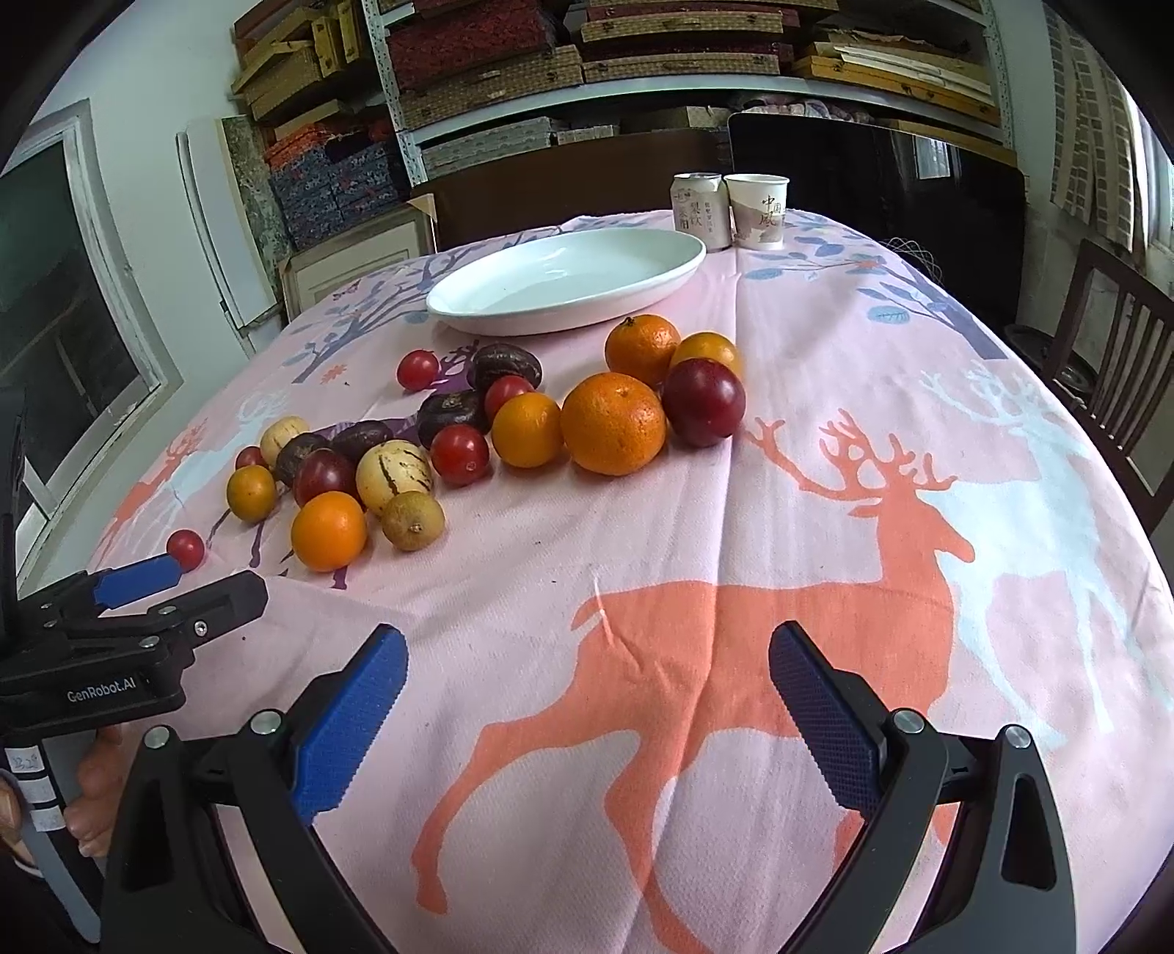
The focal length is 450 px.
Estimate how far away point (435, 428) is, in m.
0.236
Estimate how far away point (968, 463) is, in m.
0.168
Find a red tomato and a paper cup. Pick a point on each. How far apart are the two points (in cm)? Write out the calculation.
Red tomato: at (458, 448), depth ≈ 20.9 cm
Paper cup: at (756, 197), depth ≈ 37.2 cm
Difference in the image plane ≈ 37.6 cm
Depth difference = 37.2 - 20.9 = 16.3 cm
Distance = √(difference in the image plane² + depth difference²) = √(37.6² + 16.3²) = 41.0 cm
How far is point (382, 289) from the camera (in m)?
0.569
